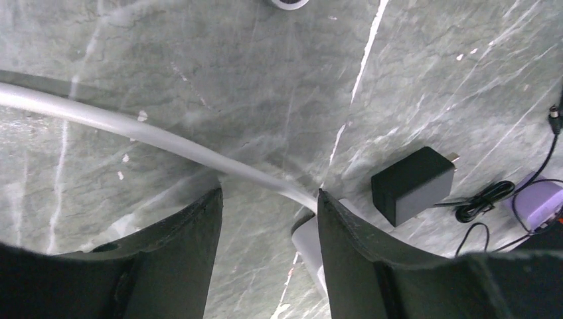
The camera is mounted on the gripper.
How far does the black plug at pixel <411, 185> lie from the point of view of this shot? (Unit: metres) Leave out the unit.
0.183
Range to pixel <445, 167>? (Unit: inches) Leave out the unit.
7.3
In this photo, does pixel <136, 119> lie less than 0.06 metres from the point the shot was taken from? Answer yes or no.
No.
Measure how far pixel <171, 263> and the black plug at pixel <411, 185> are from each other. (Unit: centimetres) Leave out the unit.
15.4
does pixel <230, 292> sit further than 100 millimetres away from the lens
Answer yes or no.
Yes.
